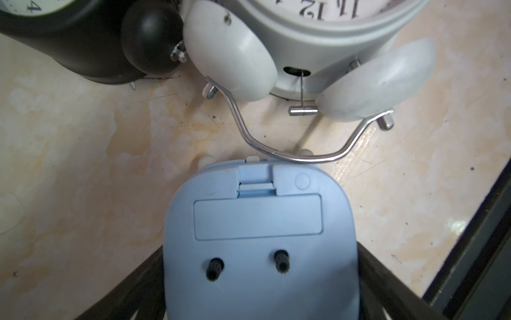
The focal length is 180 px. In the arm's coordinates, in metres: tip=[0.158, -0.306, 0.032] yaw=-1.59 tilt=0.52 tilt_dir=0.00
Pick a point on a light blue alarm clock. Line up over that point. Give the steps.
Light blue alarm clock: at (260, 235)
Spot straight below the gripper: (257, 254)
Offset right in the picture ≈ 0.002 m
Offset up in the picture ≈ 0.015 m
Picture right, in the arm's axes = (cos(yaw), sin(yaw)) = (cos(-1.59), sin(-1.59)) = (-0.019, -1.000)
Picture up, in the arm's axes = (-sin(yaw), cos(yaw)) = (1.000, -0.019)
Move = offset right · picture right + offset up · picture up = 0.002 · (-0.019, -1.000) + 0.015 · (1.000, -0.019) = (0.015, -0.002) m
Goal = tip + move = (0.158, -0.306) + (0.015, -0.002) = (0.173, -0.308) m
Length of the move = √(0.015² + (-0.002)²) = 0.015 m
Already lined up (within 0.02 m)? 0.015 < 0.02, so yes
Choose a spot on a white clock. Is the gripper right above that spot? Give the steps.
White clock: at (318, 47)
Spot straight below the gripper: (257, 254)
Offset right in the picture ≈ 0.028 m
Offset up in the picture ≈ 0.094 m
Picture right, in the arm's axes = (cos(yaw), sin(yaw)) = (cos(-1.59), sin(-1.59)) = (-0.019, -1.000)
Picture up, in the arm's axes = (-sin(yaw), cos(yaw)) = (1.000, -0.019)
Move = offset right · picture right + offset up · picture up = 0.028 · (-0.019, -1.000) + 0.094 · (1.000, -0.019) = (0.093, -0.030) m
Goal = tip + move = (0.158, -0.306) + (0.093, -0.030) = (0.251, -0.336) m
Length of the move = √(0.093² + (-0.030)²) = 0.098 m
Lined up (within 0.02 m)? 0.098 ≥ 0.02, so no
